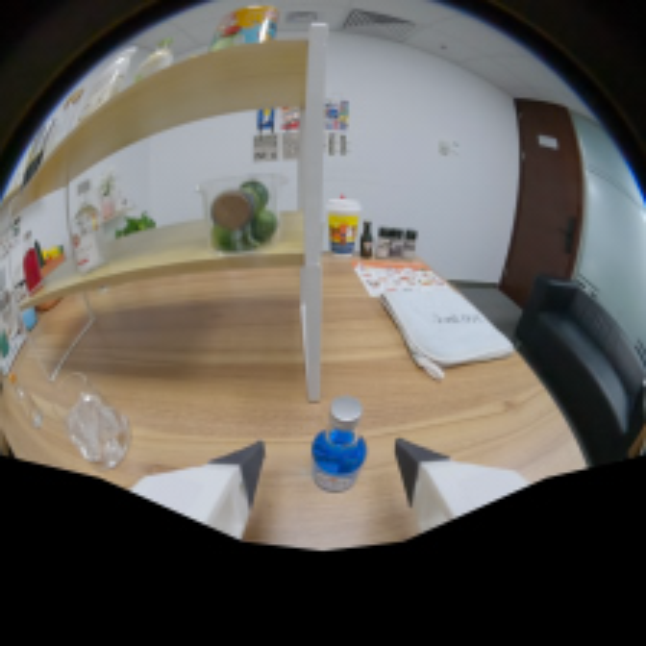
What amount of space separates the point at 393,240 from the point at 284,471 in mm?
595

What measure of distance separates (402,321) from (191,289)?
1.371 feet

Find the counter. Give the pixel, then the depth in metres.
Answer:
[217, 361], 0.303 metres

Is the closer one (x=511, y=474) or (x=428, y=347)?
(x=511, y=474)

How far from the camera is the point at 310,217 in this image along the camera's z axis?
15.1 cm

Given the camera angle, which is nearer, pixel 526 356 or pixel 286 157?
pixel 526 356

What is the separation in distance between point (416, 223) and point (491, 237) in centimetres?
95.6

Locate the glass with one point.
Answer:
(99, 428)

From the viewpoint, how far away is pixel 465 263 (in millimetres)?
2240

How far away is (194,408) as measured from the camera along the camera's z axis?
0.240m

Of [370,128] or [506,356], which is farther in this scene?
[370,128]

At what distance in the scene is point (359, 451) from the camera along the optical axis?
0.156m

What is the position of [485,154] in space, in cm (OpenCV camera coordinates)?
(156.0, -163.8, 156.8)

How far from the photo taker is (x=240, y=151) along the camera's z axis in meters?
1.493

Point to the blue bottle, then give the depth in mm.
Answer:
[338, 448], 153 mm

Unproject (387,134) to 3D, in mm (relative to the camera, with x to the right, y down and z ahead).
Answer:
(512, -1512, 1512)

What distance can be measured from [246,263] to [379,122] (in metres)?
2.066

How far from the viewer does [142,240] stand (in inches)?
9.53

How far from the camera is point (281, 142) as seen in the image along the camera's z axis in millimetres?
1499

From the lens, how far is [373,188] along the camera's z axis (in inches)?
70.14
